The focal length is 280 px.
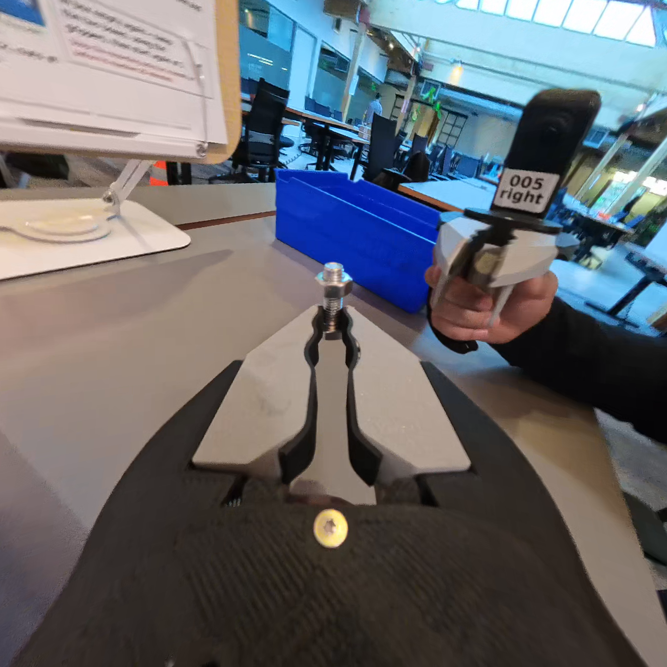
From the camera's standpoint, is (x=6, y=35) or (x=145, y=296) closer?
(x=6, y=35)

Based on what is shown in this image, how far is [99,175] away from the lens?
2421mm

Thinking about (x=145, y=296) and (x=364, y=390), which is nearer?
(x=364, y=390)

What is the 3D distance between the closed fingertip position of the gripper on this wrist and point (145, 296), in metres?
0.23

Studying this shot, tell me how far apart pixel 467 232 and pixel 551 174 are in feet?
0.38

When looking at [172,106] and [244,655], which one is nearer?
[244,655]

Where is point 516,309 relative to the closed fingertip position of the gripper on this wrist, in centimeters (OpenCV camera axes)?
(15.8, -0.6, 8.7)

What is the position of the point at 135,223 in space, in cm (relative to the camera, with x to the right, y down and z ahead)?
(-26.7, -14.8, 37.7)

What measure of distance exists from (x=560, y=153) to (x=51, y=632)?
31.7cm

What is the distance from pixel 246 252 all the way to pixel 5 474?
32.8 centimetres

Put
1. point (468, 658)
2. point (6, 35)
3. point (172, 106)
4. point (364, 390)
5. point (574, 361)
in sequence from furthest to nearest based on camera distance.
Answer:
point (574, 361) > point (172, 106) > point (6, 35) > point (364, 390) > point (468, 658)

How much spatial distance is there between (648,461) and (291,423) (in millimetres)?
2276

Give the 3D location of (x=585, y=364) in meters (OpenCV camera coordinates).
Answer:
(0.288, 0.035, 0.320)

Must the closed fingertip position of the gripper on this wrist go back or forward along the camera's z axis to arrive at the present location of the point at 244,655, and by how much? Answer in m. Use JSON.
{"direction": "back", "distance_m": 0.115}

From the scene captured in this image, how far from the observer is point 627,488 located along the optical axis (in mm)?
1290

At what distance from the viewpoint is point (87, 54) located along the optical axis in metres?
0.21

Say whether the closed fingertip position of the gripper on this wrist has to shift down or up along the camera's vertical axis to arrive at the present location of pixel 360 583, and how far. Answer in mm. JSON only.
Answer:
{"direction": "down", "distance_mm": 53}

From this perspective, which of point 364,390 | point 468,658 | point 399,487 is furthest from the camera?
point 364,390

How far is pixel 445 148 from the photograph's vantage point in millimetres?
4100

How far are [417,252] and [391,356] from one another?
0.28 m

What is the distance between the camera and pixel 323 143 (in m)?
3.94

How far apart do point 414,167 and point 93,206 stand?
2.25 m

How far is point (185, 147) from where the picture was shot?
0.28 metres

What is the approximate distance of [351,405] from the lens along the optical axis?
79 mm

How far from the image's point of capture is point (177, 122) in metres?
0.28

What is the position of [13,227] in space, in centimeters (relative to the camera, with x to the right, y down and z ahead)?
(-33.3, -11.0, 29.1)

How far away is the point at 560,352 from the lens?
0.32m
